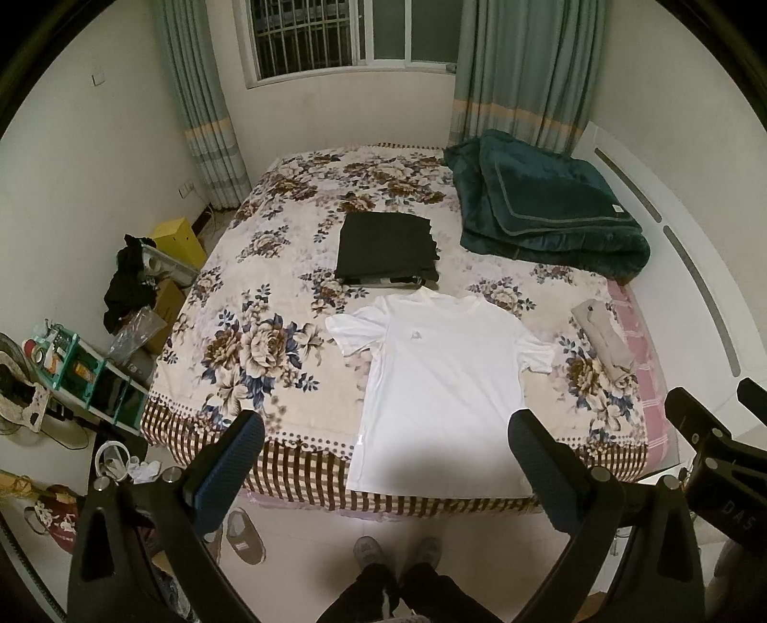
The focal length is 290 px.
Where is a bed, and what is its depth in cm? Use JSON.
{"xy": [268, 336], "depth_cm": 84.0}
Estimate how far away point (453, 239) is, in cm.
107.3
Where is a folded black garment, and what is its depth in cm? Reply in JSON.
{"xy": [386, 249], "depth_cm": 86.9}
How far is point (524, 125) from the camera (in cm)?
134.6
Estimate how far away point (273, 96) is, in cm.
137.0
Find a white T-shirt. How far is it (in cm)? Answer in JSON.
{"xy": [441, 384], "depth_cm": 74.6}
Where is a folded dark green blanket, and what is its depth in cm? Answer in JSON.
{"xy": [547, 211], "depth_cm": 84.7}
